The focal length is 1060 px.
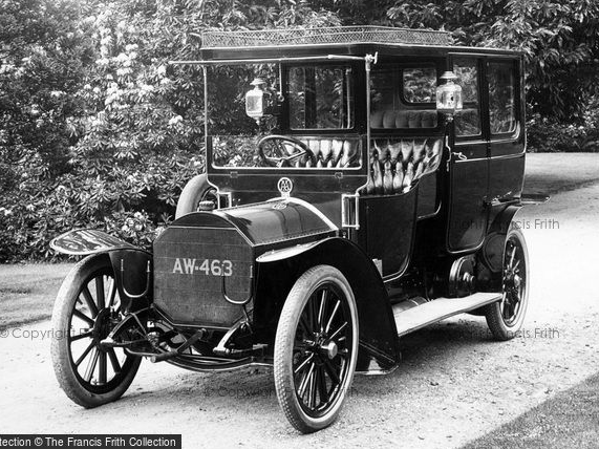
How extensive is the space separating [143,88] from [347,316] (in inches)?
315

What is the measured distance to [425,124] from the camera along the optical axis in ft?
26.0

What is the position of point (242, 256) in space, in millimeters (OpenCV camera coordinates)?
(-324, 183, 6038)

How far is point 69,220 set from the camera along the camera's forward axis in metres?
13.4

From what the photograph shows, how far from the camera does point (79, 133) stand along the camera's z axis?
1398 centimetres

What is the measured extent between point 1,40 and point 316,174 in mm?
5186

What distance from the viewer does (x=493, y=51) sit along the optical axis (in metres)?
8.03

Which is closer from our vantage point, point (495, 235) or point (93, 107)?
point (495, 235)

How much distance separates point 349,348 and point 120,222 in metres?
7.59

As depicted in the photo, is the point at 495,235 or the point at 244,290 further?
the point at 495,235

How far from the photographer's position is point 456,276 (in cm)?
771

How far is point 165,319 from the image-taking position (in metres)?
6.32

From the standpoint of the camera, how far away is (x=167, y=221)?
1333cm

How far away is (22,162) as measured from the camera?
39.5 ft

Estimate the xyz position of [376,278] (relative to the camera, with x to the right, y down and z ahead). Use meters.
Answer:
(0.47, 0.33, 6.44)

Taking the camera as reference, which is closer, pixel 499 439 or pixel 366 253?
pixel 499 439

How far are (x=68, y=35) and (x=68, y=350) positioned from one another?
20.1 feet

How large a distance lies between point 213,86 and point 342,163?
113cm

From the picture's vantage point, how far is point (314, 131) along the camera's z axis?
779 centimetres

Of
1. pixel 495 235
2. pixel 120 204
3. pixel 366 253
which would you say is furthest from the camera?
pixel 120 204

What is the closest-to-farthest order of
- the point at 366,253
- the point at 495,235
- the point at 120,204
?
the point at 366,253, the point at 495,235, the point at 120,204

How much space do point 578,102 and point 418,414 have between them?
12.8 m

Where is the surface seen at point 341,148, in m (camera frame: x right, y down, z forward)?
(0.29, -0.52, 7.22)
